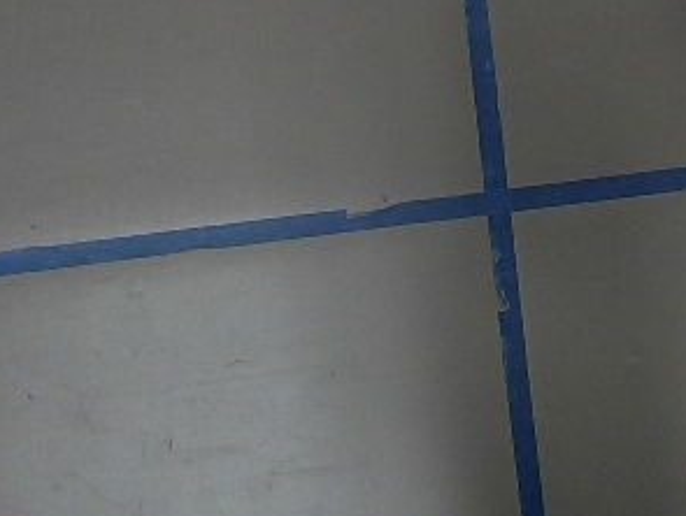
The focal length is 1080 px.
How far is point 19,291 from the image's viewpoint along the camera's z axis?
18.31 inches

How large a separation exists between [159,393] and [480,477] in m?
0.142

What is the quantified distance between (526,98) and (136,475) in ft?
0.762

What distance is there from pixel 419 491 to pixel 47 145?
0.217 meters

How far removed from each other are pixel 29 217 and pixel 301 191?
0.116 metres

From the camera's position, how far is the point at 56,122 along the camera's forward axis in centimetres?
46.1

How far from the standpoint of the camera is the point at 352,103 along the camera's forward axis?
45.6cm

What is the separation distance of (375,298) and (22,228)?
154 millimetres

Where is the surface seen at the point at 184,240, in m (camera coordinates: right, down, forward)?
(-0.067, -0.007, 0.461)

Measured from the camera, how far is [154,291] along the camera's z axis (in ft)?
1.519

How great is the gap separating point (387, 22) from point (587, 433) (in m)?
0.195

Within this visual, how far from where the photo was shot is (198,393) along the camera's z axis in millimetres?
465

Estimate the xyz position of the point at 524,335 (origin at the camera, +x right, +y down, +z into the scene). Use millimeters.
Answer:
(77, 33, 458)

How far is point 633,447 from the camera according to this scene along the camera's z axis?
45.9 centimetres

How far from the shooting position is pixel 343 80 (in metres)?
0.455

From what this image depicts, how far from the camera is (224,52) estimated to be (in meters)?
0.456

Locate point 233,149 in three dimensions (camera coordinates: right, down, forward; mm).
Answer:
(-46, -46, 459)

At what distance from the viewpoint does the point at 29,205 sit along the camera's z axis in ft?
1.519
